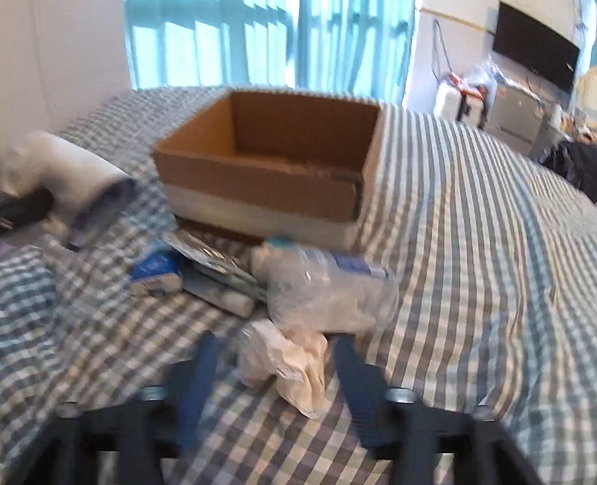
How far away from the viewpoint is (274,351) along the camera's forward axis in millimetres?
176

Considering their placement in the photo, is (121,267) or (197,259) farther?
(121,267)

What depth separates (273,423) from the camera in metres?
0.16

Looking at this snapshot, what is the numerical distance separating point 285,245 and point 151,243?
0.554ft

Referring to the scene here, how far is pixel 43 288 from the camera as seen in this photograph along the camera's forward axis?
0.24 meters

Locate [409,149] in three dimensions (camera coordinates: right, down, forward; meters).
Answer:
(0.195, -0.163, 0.466)

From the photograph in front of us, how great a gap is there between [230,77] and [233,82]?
0.04 metres

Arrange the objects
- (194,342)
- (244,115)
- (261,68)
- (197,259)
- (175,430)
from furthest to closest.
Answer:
(261,68) > (244,115) > (197,259) > (194,342) > (175,430)

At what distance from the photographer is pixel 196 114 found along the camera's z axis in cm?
32.6

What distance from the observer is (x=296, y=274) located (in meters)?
0.21

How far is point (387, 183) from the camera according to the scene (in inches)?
15.91

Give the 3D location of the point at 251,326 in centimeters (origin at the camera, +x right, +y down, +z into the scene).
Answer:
(-3.3, 5.9, 19.9)

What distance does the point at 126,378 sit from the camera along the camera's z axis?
0.17m

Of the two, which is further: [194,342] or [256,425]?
[194,342]

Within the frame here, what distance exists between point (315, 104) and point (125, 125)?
47.5cm

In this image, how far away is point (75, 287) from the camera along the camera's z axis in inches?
9.88

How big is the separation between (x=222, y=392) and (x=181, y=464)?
0.06 meters

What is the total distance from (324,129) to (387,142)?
163 mm

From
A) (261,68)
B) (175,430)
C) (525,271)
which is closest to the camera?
(175,430)

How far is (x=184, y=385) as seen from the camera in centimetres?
7.7

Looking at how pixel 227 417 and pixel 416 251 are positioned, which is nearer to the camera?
pixel 227 417

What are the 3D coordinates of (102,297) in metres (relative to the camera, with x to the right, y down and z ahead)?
(-0.194, 0.052, 0.238)

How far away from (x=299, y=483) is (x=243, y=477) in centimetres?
3.6
